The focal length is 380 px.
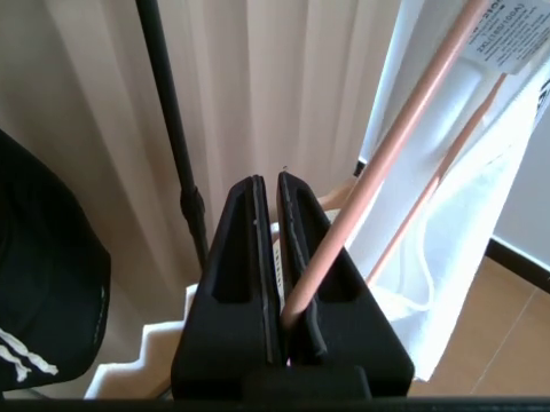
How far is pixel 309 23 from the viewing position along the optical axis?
896mm

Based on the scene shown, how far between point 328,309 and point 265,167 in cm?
104.8

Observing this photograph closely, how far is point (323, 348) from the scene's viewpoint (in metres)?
0.076

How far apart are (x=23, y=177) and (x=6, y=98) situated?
0.162 meters

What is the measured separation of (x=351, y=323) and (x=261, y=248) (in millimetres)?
32

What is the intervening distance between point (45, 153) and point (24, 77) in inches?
5.41

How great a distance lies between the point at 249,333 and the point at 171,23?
0.674m

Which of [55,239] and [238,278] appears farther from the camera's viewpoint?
[55,239]

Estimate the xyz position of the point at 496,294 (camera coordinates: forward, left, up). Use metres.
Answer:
(1.305, -0.739, -0.298)

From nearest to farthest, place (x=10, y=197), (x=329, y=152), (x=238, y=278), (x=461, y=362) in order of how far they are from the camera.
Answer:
(x=238, y=278) < (x=10, y=197) < (x=461, y=362) < (x=329, y=152)

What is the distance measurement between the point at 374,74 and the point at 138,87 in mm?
877

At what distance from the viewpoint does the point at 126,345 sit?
3.451ft

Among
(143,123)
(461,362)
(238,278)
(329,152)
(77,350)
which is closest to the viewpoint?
(238,278)

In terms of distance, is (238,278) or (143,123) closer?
(238,278)

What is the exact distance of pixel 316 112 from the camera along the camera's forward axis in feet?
3.805

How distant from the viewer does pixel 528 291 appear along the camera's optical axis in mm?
1312

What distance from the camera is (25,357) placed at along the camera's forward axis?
400 millimetres

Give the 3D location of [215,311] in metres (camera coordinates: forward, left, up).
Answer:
(0.084, 0.013, -0.024)

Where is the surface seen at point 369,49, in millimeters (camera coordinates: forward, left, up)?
(1175, -291, 481)

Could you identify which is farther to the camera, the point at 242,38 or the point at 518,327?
the point at 518,327

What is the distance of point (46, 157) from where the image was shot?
60.3 centimetres

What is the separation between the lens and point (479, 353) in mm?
1174

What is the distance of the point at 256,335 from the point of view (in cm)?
7.9
